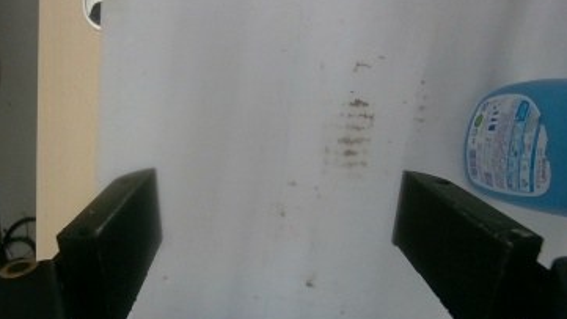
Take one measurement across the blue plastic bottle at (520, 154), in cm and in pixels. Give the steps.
Physical span ≈ 8.5 cm
Edges: (520, 84), (520, 205)
Span in the image = 205 - 84 = 121 px
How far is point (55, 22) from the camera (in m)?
0.385
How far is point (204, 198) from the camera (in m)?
0.352
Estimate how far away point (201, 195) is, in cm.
35.2
